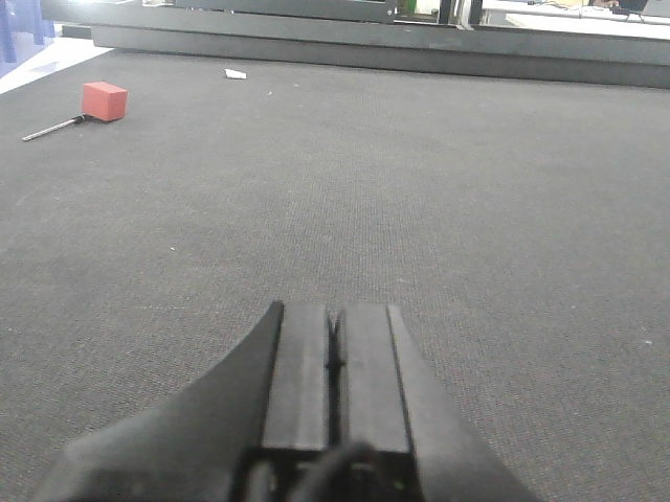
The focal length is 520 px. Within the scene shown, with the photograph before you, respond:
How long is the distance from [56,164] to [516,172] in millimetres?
461

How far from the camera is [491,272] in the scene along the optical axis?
1.221 ft

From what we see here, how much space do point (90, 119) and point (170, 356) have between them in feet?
1.38

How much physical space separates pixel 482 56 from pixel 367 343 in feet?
3.32

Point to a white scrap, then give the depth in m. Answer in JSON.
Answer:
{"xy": [235, 73], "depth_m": 0.874}

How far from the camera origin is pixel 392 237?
41.0 centimetres

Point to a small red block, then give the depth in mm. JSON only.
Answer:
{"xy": [105, 99], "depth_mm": 582}

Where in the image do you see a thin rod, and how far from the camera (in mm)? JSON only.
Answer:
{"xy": [47, 131], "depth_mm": 553}

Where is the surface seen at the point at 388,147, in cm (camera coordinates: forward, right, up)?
(59.7, 7.7, 9.3)

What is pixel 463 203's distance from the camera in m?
0.47

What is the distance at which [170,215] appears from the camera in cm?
41.5

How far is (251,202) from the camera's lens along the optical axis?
1.471 feet

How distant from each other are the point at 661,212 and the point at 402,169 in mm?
239

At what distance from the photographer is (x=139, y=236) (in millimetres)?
384

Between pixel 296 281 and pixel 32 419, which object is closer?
pixel 32 419

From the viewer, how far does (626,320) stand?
12.96 inches

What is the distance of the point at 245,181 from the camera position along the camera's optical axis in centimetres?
48.7

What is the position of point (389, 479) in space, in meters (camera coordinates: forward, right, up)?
(0.071, 0.009, -0.034)

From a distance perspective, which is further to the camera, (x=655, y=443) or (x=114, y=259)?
(x=114, y=259)

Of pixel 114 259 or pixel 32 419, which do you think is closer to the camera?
pixel 32 419
